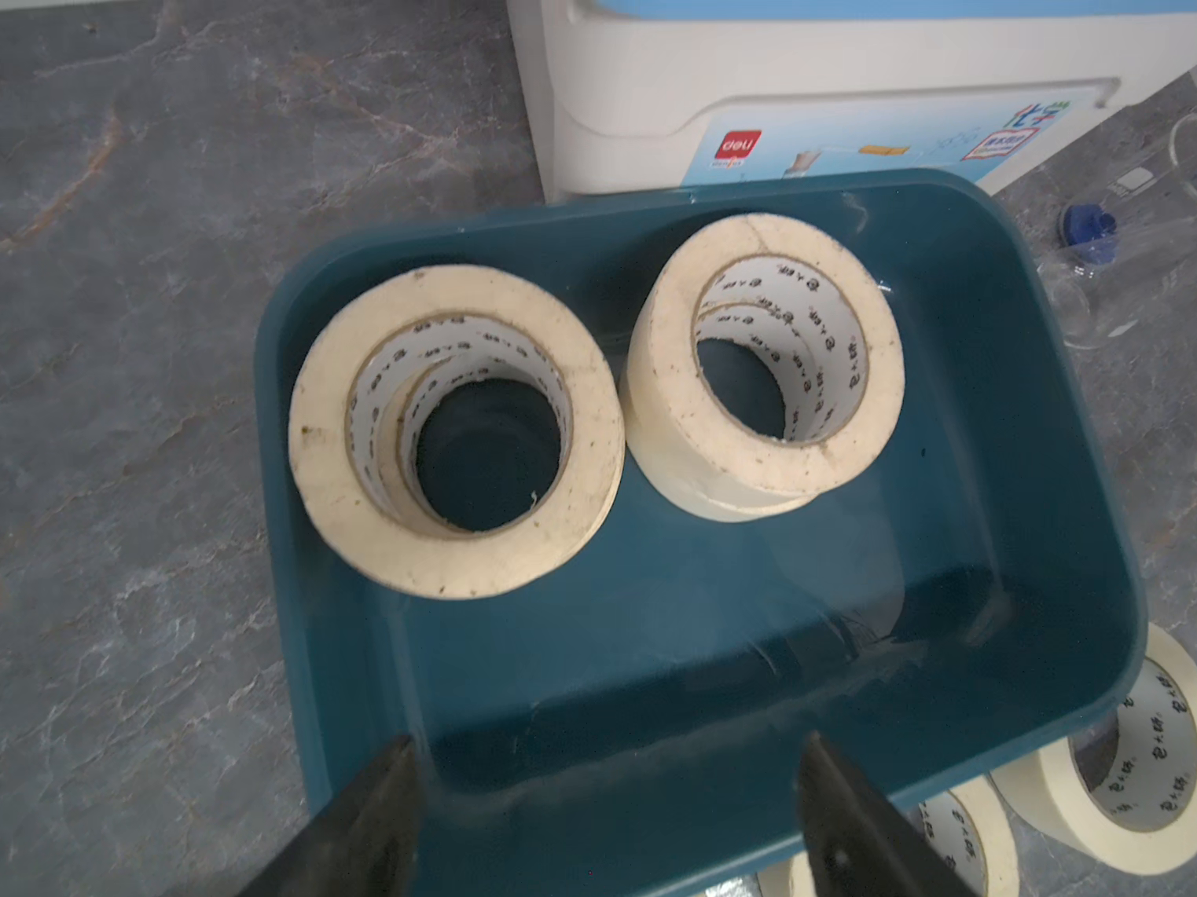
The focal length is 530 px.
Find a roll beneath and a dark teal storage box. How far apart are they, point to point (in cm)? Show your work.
Roll beneath: pixel (1143, 819), depth: about 26.5 cm
Dark teal storage box: pixel (923, 616), depth: about 29.0 cm
Gap in the image plane: about 13.2 cm
Depth gap = 29.0 - 26.5 = 2.5 cm
Total distance = sqrt(gap in the image plane^2 + depth gap^2) = sqrt(13.2^2 + 2.5^2) = 13.4 cm
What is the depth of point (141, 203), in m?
0.260
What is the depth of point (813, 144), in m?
0.221
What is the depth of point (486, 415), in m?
0.266
